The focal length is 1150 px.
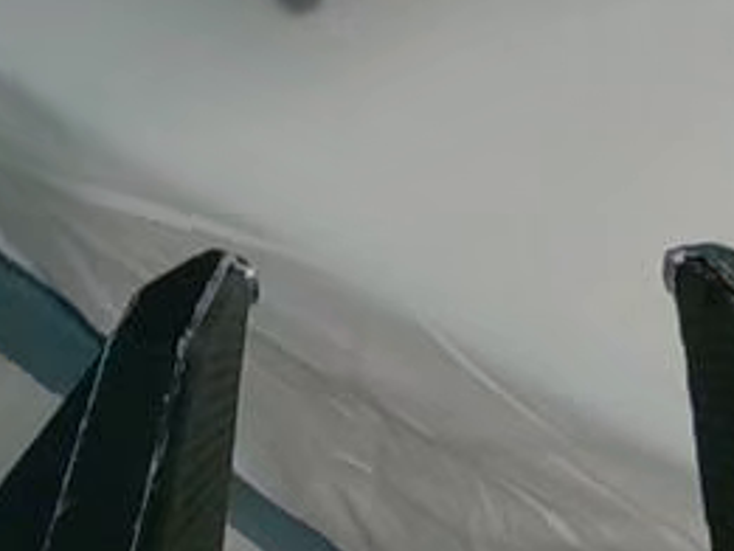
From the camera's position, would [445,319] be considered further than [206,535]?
Yes

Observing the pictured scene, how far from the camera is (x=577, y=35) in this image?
20.21 inches

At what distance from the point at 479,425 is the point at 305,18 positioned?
213 mm

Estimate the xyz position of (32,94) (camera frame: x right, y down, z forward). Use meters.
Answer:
(-0.159, -0.087, 0.544)

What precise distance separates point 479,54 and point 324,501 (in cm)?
24.1

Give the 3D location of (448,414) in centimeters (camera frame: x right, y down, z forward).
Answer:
(3.3, 5.5, 46.2)

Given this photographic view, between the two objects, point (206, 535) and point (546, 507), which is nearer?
point (206, 535)

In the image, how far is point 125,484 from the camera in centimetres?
7.7

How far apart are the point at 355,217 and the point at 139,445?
1.312 ft

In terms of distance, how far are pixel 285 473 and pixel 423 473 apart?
0.415 feet

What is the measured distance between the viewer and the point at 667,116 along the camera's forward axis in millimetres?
482

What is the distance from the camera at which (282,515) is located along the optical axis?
2.379ft

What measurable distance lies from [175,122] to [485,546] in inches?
9.12

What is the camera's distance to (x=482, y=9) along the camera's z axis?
529 mm

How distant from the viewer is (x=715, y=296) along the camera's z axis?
0.10 metres

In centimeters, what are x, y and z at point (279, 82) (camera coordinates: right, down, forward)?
(-3.9, -8.8, 52.0)

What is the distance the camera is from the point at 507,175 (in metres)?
0.48

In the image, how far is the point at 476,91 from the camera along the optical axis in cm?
50.4

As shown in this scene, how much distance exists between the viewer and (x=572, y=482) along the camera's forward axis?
439 millimetres

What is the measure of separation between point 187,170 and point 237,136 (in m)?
0.03
